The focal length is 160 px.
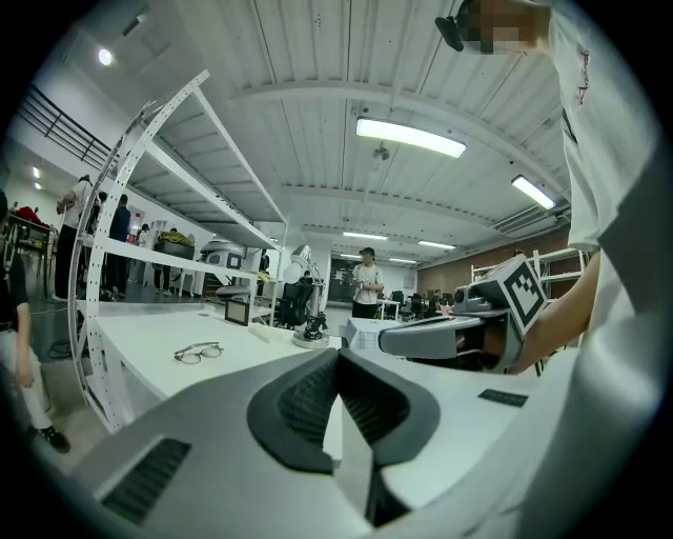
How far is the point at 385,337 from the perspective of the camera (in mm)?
146

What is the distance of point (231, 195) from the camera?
1.50 meters

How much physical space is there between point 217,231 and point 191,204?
0.60m

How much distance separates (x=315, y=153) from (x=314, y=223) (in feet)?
8.77

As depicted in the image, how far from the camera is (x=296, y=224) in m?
4.70

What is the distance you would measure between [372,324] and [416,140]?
196.2 cm

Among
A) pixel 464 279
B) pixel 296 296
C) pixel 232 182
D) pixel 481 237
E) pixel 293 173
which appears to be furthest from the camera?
pixel 464 279

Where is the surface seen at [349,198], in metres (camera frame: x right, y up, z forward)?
(0.300, 1.319, 2.915)

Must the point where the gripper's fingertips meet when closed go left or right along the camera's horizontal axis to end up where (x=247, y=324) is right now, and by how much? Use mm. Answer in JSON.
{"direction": "left", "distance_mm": 412}

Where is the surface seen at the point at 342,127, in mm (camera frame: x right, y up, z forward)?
(102, 1729, 1604)

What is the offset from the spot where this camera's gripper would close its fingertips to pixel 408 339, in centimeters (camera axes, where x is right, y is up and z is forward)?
(6.2, -1.5, 2.4)

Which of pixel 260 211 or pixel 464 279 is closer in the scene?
pixel 260 211

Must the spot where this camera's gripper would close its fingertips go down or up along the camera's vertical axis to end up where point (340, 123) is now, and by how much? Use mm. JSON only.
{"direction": "up", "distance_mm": 1796}

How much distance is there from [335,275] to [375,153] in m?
3.90

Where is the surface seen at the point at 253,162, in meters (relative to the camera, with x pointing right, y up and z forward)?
(-1.365, 1.777, 2.257)

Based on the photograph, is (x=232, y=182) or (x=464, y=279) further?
(x=464, y=279)

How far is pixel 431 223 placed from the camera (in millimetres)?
3727

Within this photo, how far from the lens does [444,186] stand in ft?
7.68

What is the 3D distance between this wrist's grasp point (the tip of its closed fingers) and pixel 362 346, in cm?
132.1

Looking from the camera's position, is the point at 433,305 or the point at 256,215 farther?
the point at 433,305

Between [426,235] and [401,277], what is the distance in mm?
1682

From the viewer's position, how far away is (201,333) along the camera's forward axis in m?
0.46

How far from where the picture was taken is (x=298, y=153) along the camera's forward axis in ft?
6.84

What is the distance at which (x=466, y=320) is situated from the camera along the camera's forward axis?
0.12 metres

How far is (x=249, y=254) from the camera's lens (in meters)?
2.19

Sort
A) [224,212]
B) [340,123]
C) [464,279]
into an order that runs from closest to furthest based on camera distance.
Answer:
[224,212] → [340,123] → [464,279]

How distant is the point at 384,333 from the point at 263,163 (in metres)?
3.08
